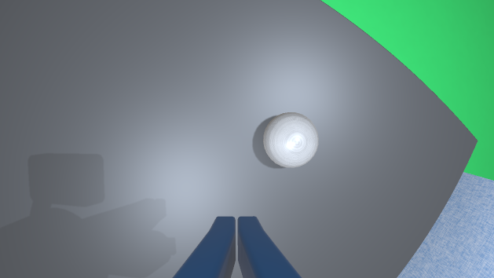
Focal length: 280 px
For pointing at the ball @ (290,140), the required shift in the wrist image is up.
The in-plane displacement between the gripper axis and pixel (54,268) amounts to 31.7 centimetres to the left and 19.0 centimetres down.
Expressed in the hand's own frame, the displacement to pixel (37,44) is 31.5 centimetres to the left, 18.5 centimetres up and 22.9 centimetres forward.
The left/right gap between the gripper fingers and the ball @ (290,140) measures 5.9 centimetres to the right.
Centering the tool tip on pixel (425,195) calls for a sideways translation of 30.4 centimetres to the right.
